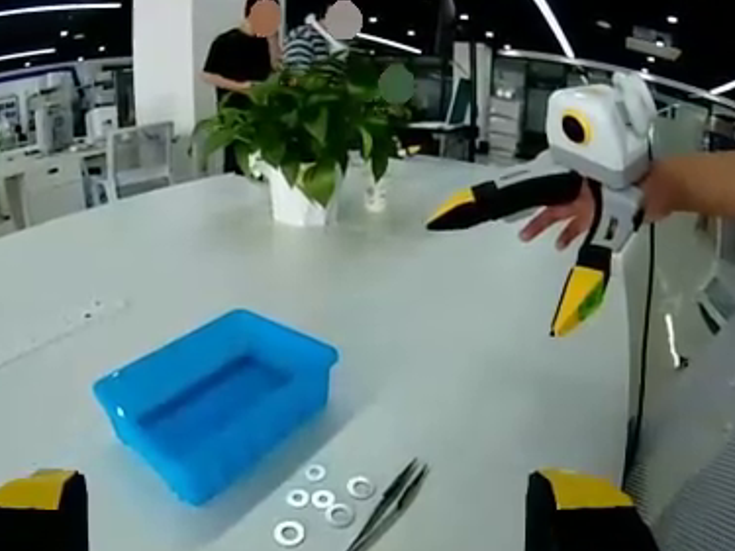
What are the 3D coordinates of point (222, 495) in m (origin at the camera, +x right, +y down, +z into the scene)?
(-0.096, 0.152, 0.245)

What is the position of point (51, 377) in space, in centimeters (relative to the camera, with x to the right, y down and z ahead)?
(-31.7, 10.3, 32.2)

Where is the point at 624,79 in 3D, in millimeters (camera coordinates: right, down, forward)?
(195, -143, 239)

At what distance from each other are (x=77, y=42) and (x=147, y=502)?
618.1cm

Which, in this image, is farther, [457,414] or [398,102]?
[398,102]

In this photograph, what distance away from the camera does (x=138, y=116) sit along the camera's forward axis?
3121 millimetres

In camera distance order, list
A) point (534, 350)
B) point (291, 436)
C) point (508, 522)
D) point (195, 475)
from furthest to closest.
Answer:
point (534, 350)
point (291, 436)
point (508, 522)
point (195, 475)

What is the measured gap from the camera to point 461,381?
386mm

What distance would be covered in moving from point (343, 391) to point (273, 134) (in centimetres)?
48.0

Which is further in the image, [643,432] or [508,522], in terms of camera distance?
[643,432]

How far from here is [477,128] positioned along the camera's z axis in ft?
6.461

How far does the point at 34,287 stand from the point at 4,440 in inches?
14.06

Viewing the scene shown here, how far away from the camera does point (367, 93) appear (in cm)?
68.5

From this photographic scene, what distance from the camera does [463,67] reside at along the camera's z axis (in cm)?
187.9

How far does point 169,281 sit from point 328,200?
0.970 ft

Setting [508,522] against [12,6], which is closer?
[508,522]

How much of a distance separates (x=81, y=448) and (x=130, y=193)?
92.64 inches

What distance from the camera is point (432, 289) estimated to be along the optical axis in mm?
570

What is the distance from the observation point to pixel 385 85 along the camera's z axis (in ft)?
2.267

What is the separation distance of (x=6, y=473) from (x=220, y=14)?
3458mm

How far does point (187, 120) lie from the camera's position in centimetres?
282.3

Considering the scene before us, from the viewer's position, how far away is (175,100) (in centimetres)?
282.2

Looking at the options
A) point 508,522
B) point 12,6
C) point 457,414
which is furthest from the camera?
point 12,6
